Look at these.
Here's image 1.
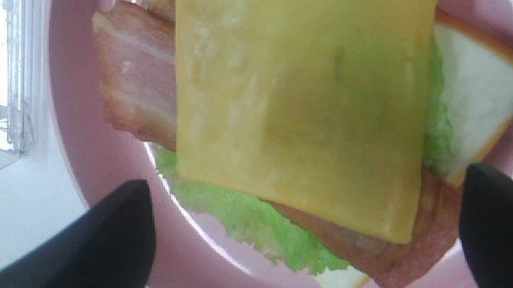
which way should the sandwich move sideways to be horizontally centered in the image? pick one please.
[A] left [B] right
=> A
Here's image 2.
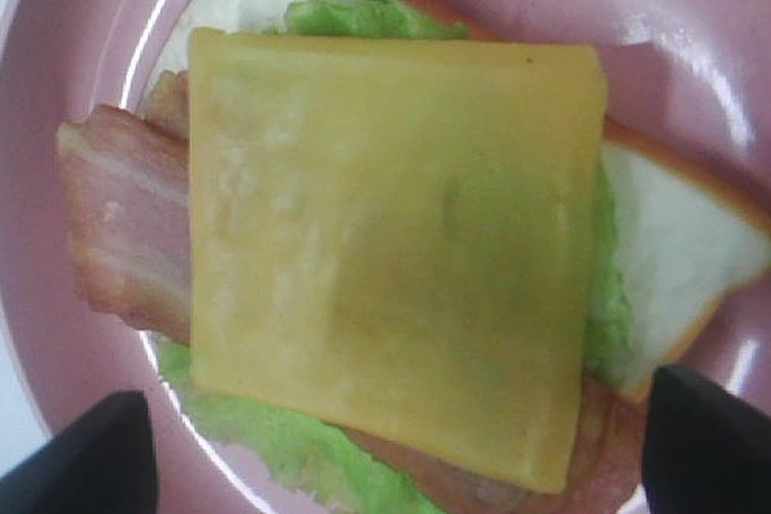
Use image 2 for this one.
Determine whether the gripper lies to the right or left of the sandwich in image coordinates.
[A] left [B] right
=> A
